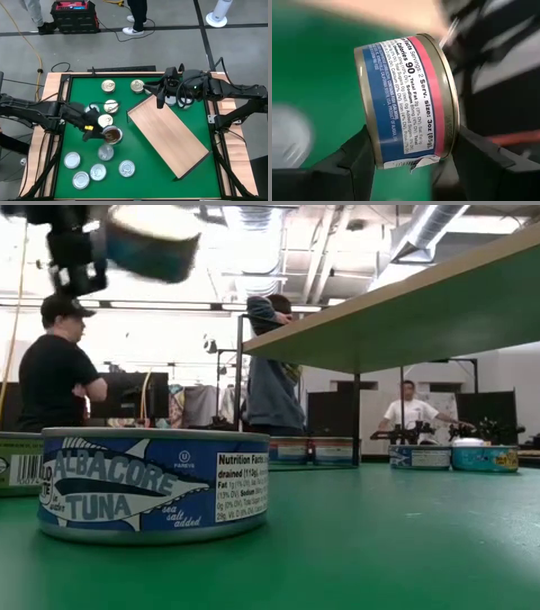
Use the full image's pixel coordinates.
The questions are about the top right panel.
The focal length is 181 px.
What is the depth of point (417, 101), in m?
0.082
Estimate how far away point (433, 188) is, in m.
0.417
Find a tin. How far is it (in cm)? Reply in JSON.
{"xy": [408, 100], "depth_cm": 8.2}
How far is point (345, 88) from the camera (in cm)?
35.0
